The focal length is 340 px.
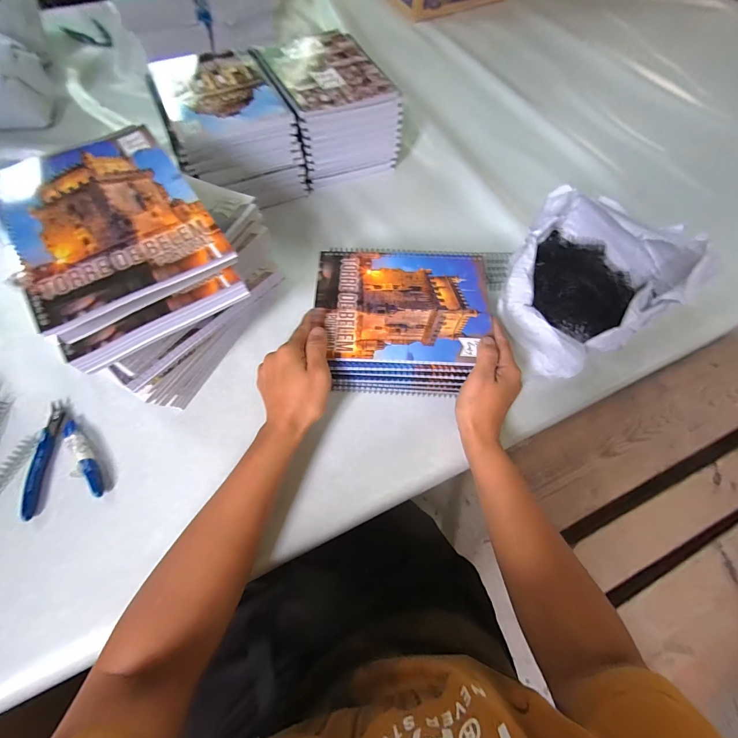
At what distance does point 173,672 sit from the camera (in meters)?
0.243

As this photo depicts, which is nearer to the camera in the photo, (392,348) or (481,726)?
(481,726)

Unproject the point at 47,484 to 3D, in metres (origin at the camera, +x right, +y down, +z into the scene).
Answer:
(-0.324, 0.116, 0.345)

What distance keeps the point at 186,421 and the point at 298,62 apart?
1.754 ft

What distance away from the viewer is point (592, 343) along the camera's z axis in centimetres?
41.8

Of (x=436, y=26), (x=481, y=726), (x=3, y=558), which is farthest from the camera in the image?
(x=436, y=26)

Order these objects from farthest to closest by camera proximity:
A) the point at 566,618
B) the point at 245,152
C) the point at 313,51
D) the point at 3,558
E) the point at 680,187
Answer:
the point at 680,187 → the point at 313,51 → the point at 245,152 → the point at 3,558 → the point at 566,618

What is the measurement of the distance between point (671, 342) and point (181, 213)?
1.972 feet

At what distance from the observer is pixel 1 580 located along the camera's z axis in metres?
0.308

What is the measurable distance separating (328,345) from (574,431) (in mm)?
979

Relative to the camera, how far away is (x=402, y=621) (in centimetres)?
37.3

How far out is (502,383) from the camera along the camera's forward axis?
337mm

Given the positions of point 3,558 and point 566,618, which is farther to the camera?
point 3,558

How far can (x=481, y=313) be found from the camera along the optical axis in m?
0.383

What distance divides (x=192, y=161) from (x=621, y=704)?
0.643 meters

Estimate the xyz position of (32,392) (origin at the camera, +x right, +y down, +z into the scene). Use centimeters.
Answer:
(-38.2, 2.7, 38.8)

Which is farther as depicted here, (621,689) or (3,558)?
(3,558)

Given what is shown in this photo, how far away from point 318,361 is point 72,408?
29.6 centimetres

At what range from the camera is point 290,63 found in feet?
1.653

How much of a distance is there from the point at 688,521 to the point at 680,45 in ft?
4.289

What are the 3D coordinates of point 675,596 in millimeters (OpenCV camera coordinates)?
(785, 584, 877)

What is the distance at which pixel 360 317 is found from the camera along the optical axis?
37.4 centimetres

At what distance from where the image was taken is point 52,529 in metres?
0.329
